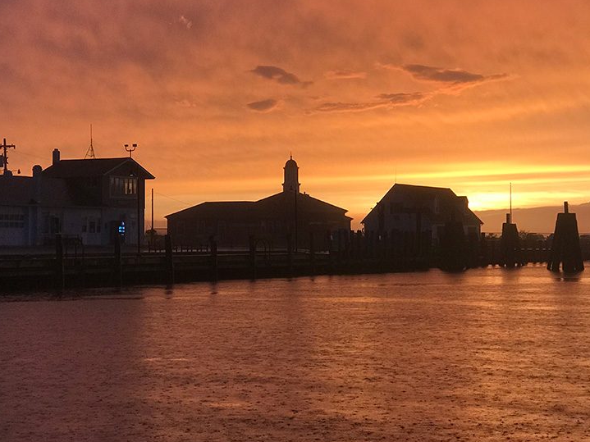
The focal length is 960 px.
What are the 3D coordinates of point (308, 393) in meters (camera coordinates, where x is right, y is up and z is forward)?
(0.20, -2.62, 14.61)

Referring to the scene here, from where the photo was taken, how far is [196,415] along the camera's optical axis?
12.7 m

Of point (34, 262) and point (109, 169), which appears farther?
point (109, 169)

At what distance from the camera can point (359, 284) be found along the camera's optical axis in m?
50.9

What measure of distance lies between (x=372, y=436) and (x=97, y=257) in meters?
40.8

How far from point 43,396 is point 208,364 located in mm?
4331

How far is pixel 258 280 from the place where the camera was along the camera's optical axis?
5421 cm

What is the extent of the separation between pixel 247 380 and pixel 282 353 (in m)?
3.77

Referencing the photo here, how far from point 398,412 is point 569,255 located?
59.3m

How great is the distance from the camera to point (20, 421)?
12.3 metres

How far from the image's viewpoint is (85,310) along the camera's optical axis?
103ft

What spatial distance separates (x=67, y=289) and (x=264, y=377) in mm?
28443

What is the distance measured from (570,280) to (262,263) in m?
17.9

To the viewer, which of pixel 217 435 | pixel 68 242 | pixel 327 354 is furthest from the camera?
pixel 68 242

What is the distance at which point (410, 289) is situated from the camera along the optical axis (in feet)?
150

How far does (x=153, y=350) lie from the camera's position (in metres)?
20.3

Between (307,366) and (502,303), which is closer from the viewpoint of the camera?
(307,366)

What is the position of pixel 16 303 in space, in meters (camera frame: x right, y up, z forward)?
(-10.08, -2.98, 34.59)

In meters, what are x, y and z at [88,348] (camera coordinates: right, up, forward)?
(-4.46, -2.74, 20.60)

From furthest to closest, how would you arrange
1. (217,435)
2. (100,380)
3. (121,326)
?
1. (121,326)
2. (100,380)
3. (217,435)

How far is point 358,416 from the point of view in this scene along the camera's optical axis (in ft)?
41.7

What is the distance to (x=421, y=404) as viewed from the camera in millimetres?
13624

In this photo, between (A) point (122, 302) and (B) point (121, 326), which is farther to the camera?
(A) point (122, 302)
